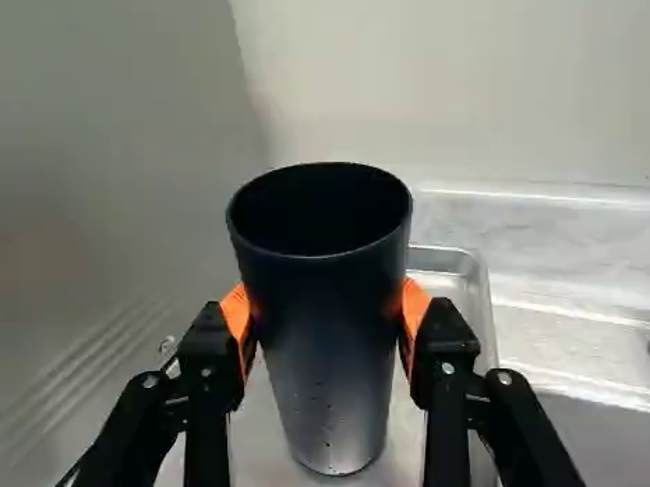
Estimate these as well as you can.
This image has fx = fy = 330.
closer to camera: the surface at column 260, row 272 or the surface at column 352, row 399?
the surface at column 260, row 272

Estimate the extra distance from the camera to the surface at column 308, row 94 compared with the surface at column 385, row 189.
approximately 225 mm

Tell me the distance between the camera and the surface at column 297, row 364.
approximately 135 mm

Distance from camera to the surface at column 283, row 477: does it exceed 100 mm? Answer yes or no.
yes

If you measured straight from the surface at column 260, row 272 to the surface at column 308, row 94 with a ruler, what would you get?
approximately 306 mm

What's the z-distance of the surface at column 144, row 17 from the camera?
approximately 204 mm

